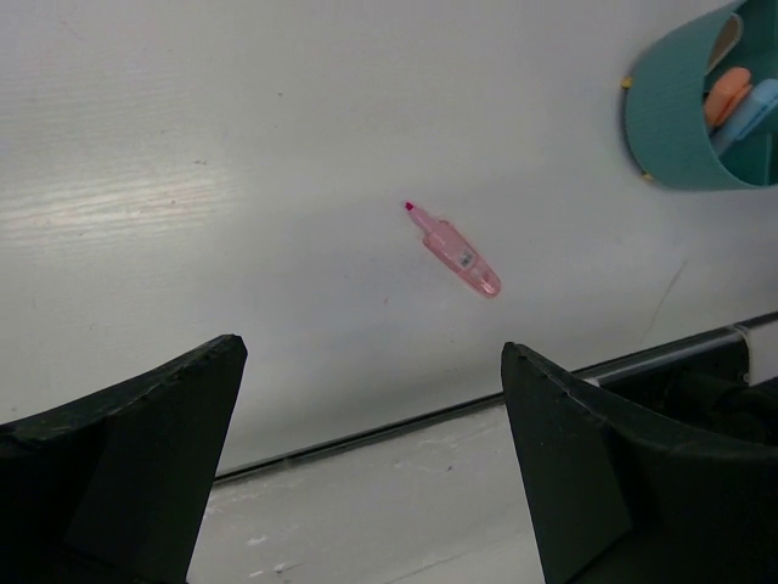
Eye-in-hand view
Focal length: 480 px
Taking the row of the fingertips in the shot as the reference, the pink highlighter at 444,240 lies above it.
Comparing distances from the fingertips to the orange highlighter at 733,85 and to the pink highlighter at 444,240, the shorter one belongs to the pink highlighter.
